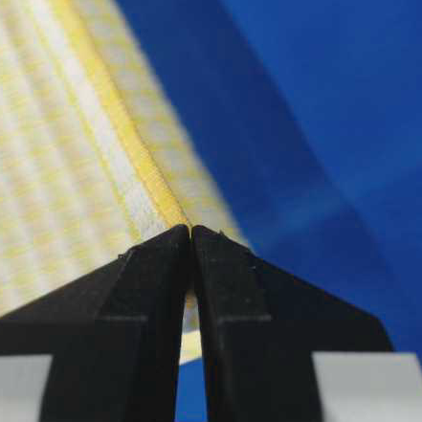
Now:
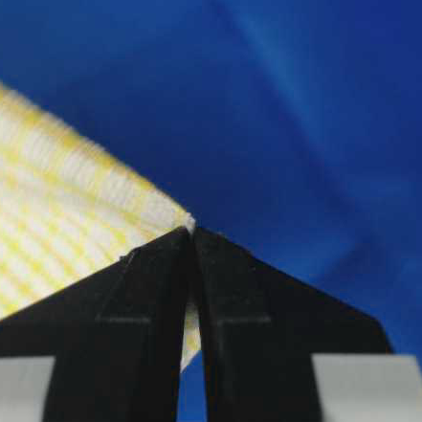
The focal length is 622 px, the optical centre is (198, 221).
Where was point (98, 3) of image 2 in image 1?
out of view
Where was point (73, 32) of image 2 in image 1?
out of view
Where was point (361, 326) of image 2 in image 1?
on the gripper
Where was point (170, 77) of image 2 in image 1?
out of view
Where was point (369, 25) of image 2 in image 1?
out of view
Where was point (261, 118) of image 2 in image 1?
out of view
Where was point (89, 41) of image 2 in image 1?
out of view
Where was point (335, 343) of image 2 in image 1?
on the gripper
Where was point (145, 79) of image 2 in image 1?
out of view
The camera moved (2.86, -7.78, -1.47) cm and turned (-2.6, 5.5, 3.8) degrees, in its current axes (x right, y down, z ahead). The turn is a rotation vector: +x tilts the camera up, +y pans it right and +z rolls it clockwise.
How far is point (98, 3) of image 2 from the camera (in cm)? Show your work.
Match in image 1: out of view, so can't triangulate
Estimated depth ≈ 31.1 cm
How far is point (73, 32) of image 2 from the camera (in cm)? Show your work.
Match in image 1: out of view, so can't triangulate
Estimated depth ≈ 30.9 cm
